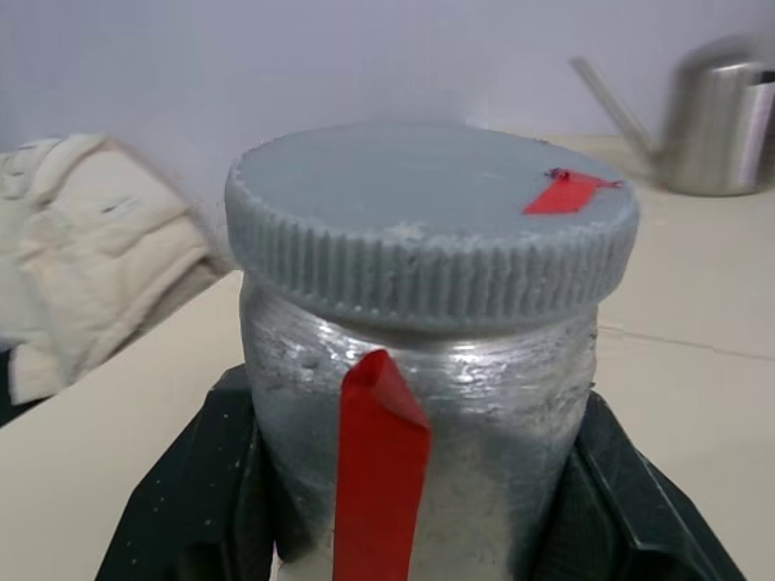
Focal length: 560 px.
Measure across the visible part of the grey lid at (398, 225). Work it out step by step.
Physical size ≈ 4.4 cm
Edge pixels: (229, 220), (635, 233)
Apparent size = sqrt((635 - 229)^2 + (233 - 220)^2) = 406 px
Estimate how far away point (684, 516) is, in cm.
6.1
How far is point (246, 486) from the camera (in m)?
0.063
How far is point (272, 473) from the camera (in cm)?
7.1
